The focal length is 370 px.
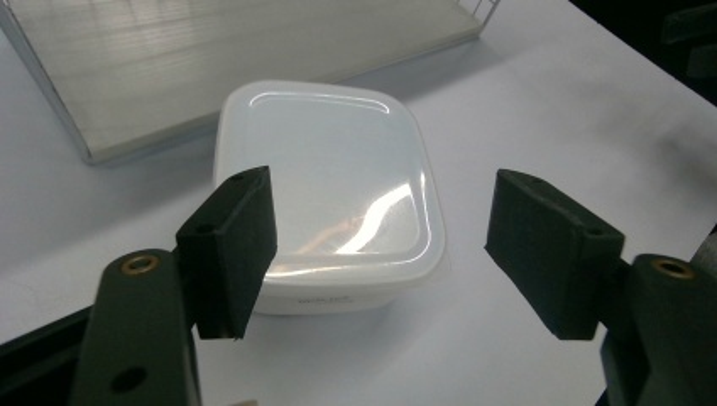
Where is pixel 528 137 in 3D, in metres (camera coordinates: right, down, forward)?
(0.160, -0.062, 0.344)

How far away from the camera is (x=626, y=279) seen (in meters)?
0.073

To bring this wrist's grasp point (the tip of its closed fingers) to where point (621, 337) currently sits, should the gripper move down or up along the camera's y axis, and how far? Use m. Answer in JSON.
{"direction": "down", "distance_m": 0.030}

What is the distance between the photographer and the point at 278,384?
0.187 meters

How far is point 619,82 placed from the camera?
44.7 centimetres

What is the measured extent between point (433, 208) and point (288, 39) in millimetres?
214

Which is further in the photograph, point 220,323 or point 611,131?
point 611,131

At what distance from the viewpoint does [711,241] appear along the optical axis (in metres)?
0.334

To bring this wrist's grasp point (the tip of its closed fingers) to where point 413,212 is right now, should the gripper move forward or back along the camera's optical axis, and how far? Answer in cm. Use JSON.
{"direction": "forward", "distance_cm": 7.9}

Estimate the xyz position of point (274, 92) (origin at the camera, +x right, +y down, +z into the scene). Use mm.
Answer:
(-46, -61, 203)

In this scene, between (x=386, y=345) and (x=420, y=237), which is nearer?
(x=420, y=237)

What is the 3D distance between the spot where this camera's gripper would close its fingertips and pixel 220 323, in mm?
54

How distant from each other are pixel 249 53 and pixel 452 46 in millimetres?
216

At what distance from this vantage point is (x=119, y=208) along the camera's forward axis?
0.214m

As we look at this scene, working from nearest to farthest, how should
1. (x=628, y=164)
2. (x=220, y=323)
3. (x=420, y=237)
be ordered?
(x=220, y=323) → (x=420, y=237) → (x=628, y=164)

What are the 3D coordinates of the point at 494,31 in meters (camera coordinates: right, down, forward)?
(0.161, -0.204, 0.433)

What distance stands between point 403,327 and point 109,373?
0.186m

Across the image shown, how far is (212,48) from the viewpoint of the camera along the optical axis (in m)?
0.288

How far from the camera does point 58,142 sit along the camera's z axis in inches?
8.90

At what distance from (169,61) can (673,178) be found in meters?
0.479

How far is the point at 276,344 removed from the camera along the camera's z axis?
0.645ft

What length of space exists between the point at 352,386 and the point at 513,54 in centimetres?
38.8

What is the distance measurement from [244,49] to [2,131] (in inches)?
6.48

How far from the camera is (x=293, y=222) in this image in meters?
0.168

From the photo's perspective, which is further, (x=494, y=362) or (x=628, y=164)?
(x=628, y=164)

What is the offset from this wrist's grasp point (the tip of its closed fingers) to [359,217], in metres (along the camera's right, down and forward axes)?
(-0.004, 0.011, 0.070)

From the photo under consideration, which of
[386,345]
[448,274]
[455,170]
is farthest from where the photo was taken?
[455,170]
